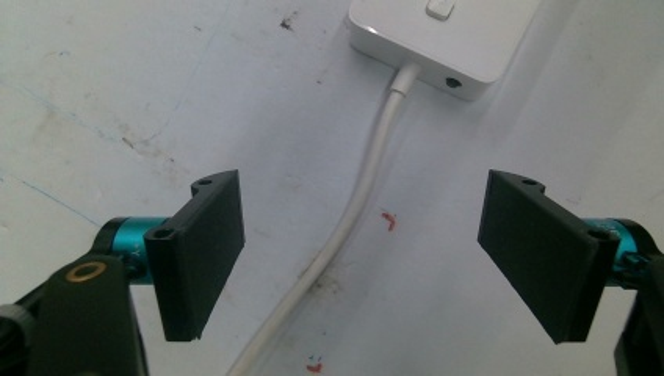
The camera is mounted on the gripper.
Please report the distance between the lens and the point at (262, 340).
A: 0.20 m
B: 0.39 m
C: 0.10 m
Answer:
A
distance from camera to the point at (382, 334)?
A: 0.19 m
B: 0.13 m
C: 0.09 m
Answer:
A
I'd like the distance from the camera to the point at (479, 176).
A: 0.06 m
B: 0.11 m
C: 0.19 m
Answer:
C
camera distance: the point at (445, 253) less than the point at (54, 36)?
A: No
B: Yes
Answer:
B
